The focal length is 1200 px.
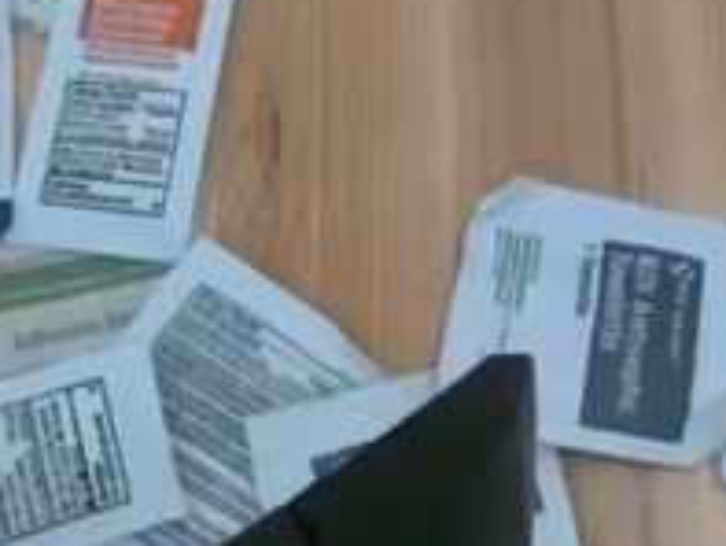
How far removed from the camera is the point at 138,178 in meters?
0.233

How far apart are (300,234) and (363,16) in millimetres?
46

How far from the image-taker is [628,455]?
21.7 centimetres

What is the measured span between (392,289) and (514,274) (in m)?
0.023

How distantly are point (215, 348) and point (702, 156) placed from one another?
0.099m

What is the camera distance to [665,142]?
232 mm

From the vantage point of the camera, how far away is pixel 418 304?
8.91 inches

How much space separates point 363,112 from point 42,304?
66mm

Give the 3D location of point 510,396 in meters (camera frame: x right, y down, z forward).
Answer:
(0.012, 0.010, 0.097)

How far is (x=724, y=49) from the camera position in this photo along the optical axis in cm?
23.6

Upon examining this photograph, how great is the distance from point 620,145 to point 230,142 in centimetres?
7.5

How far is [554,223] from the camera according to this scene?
22.8cm

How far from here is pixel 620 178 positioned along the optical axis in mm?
231

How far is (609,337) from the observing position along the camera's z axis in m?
0.222

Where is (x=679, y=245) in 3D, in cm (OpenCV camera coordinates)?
(6.1, -0.5, 22.6)

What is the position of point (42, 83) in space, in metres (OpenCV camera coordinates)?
(-0.057, -0.036, 0.238)

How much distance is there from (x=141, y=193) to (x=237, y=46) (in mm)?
34

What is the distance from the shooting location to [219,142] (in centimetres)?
23.6
